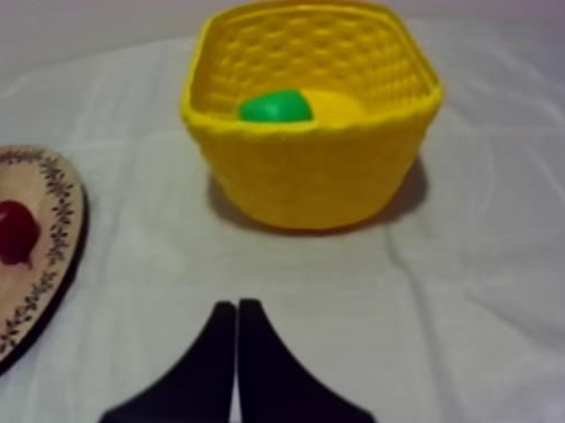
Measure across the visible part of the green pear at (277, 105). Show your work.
True span: about 6.1 cm
Edge pixels: (238, 108), (309, 104)
Span in pixels = sqrt((309 - 238)^2 + (108 - 104)^2) = 71 px
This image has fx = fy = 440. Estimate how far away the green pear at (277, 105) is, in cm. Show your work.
Depth = focal length * true span / span in pixels = 440 * 6.1 / 71 = 37.8 cm
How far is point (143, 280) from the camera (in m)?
0.316
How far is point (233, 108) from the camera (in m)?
0.411
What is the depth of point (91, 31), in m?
0.574
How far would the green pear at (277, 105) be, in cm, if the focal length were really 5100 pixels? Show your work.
Depth = focal length * true span / span in pixels = 5100 * 6.1 / 71 = 438.2 cm
